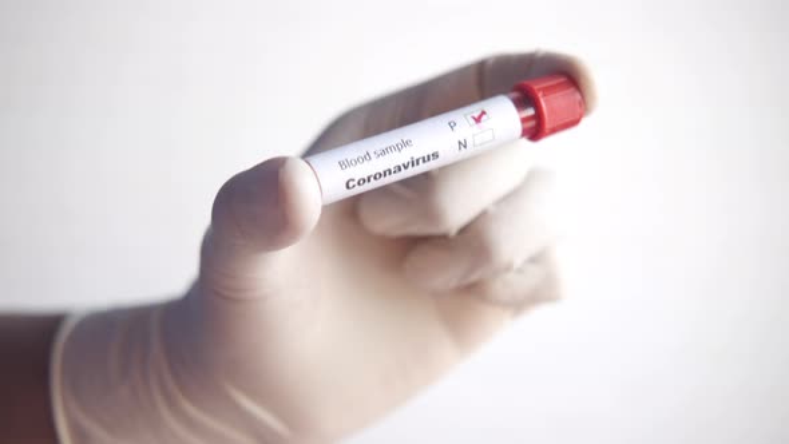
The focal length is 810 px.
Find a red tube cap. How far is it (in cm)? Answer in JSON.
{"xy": [554, 103], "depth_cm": 23.1}
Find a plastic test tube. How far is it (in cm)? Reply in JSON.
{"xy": [449, 137], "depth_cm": 21.5}
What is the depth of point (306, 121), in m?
0.346
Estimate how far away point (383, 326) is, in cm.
29.8
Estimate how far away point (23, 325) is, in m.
0.291
